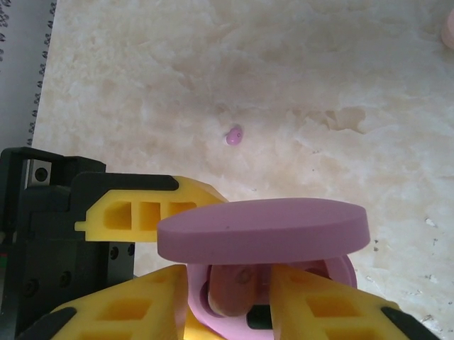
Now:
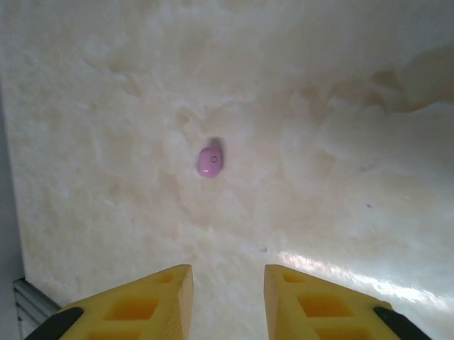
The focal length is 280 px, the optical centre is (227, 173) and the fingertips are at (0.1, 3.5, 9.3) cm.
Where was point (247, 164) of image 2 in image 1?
[255, 141]
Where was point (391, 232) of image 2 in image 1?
[320, 183]
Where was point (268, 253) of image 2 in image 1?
[256, 192]
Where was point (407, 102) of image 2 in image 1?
[337, 126]
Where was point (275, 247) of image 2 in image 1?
[261, 189]
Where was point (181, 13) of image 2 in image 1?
[234, 52]
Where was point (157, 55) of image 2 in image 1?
[212, 69]
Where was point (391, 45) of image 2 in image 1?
[335, 100]
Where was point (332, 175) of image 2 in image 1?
[299, 153]
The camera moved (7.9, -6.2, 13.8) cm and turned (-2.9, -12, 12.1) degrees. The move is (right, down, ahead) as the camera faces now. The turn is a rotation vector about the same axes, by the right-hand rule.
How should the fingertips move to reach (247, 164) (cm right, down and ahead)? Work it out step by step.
In image 1: (255, 141)
Lens distortion: small
Corrected for the turn = (255, 141) rotated by (2.9, 12, -12.1) degrees = (307, 113)
Parallax in x = 307 - 247 = 60 px
Pixels from centre = 307 - 227 = 80 px
Depth = (focal length * move right - pixels from centre * move ahead) / parallax = (280 * 7.9 - 80 * 13.8) / 60 = (2212 - 1104) / 60 = 1108 / 60 = 18.5 cm
Right of the camera = (x - centre x) * depth / focal length = (247 - 227) * 18.5 / 280 = 1.3 cm
Down from the camera = (y - centre y) * depth / focal length = (164 - 173) * 18.5 / 280 = -0.6 cm
From the fingertips = (right, down, depth) - fingertips = (1.3, -0.6, 18.5) - (0.1, 3.5, 9.3) = (1.2, -4.1, 9.2) cm
Between the fingers? no
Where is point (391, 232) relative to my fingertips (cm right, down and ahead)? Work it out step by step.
In image 1: (320, 183)
Lens distortion: small
Corrected for the turn = (320, 183) rotated by (2.9, 12, -12.1) degrees = (389, 141)
Parallax in y = 141 - 232 = -91 px
Pixels from centre = 141 - 173 = -32 px
Depth = (focal length * move down - pixels from centre * move ahead) / parallax = (280 * (-6.2) - (-32) * 13.8) / (-91) = (-1736 - (-441.6)) / (-91) = -1294.4 / (-91) = 14.2 cm
Right of the camera ~ 8.4 cm
Down from the camera ~ 3.1 cm
From the fingertips = (right, down, depth) - fingertips = (8.4, 3.1, 14.2) - (0.1, 3.5, 9.3) = (8.3, -0.4, 4.9) cm
Between the fingers? no
